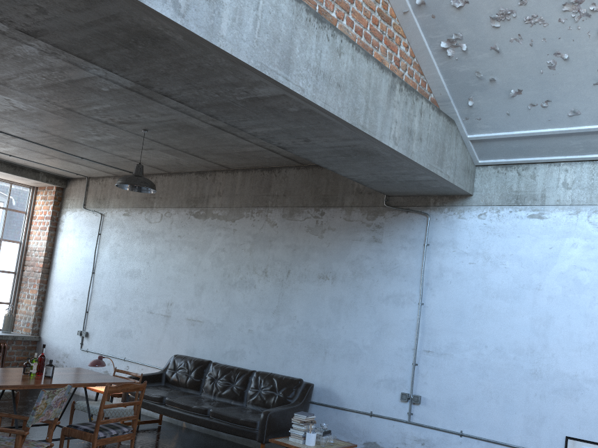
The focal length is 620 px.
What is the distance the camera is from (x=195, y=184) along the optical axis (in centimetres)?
988

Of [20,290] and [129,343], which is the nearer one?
[129,343]

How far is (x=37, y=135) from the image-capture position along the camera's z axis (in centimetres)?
880

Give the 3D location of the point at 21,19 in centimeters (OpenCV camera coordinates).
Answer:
(-166, -122, 375)

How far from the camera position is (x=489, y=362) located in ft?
21.5

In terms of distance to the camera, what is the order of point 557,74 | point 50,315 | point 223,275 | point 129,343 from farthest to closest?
1. point 50,315
2. point 129,343
3. point 223,275
4. point 557,74

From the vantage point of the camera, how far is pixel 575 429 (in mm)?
5936

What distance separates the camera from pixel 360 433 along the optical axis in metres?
7.32

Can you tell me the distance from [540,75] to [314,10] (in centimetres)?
242

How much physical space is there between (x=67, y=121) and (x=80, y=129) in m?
0.31

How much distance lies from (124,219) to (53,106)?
3.80 m

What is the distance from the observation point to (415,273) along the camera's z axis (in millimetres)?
7276

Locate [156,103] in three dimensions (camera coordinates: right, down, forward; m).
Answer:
(-1.51, -1.29, 6.64)

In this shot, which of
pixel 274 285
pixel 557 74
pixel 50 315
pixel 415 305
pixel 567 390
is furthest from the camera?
pixel 50 315

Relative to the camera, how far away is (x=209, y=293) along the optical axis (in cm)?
925

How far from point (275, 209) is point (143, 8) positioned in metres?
5.48

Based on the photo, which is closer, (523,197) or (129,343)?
(523,197)

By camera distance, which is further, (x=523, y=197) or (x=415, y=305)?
(x=415, y=305)

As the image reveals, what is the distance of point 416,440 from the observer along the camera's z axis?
22.6 ft

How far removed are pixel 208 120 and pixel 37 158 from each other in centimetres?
489

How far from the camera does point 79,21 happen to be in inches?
145

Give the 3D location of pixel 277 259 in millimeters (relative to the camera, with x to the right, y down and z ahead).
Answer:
(-299, 500, 8589)

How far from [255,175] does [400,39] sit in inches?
150
